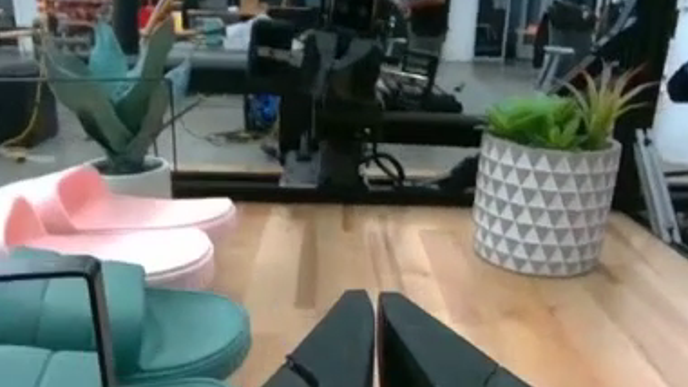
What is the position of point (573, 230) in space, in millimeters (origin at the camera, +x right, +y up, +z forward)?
(274, -45, 714)

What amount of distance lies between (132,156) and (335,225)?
291mm

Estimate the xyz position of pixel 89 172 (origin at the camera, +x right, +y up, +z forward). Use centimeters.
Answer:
(-27.5, 2.2, 62.2)

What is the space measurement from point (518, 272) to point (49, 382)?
589 mm

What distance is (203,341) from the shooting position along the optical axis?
35.1 cm

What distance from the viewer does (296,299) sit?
2.052 feet

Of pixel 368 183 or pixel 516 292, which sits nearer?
pixel 516 292

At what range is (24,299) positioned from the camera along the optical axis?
0.948ft

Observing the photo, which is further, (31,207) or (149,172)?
(149,172)

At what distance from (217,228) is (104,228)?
0.110m

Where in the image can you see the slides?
(9, 355)

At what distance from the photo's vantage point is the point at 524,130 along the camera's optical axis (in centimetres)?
73.1

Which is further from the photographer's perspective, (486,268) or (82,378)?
(486,268)

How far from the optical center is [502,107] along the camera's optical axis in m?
0.749

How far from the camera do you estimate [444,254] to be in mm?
751

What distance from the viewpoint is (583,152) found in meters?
0.687

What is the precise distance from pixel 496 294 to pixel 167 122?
0.434 metres

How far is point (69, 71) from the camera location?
25.57 inches
